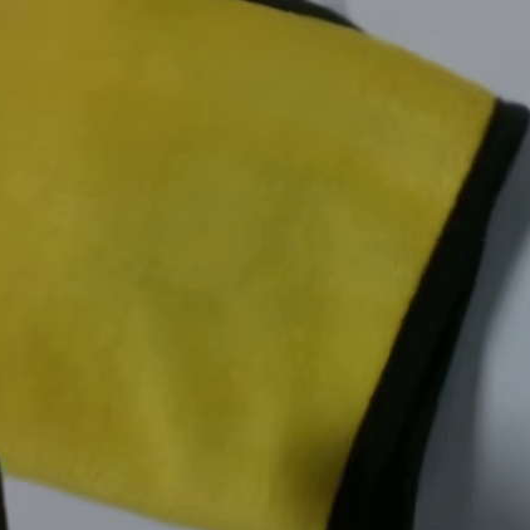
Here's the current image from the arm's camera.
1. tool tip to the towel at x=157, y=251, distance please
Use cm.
around 9 centimetres
